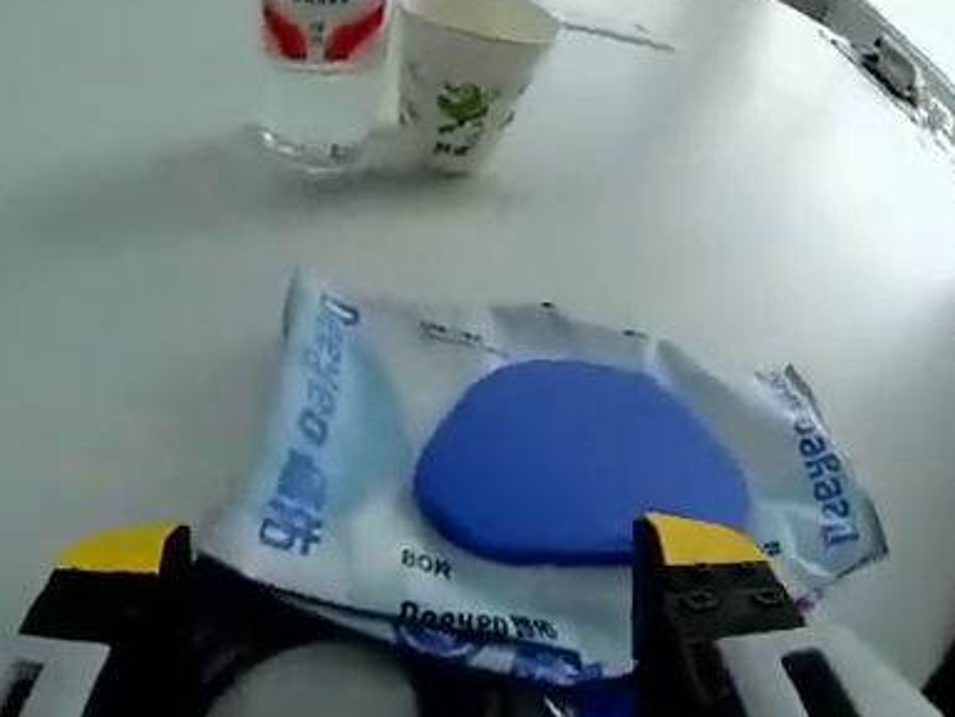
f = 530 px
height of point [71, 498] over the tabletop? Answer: 0.0 centimeters
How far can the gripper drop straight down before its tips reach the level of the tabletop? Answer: 3.7 centimeters
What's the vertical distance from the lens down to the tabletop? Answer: 16.6 centimeters
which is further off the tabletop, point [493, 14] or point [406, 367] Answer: point [493, 14]
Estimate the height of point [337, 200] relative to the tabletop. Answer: 0.0 centimeters
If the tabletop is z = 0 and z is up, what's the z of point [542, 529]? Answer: 3.4 centimeters
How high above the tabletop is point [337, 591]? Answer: 3.8 centimeters
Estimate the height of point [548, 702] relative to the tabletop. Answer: 3.7 centimeters
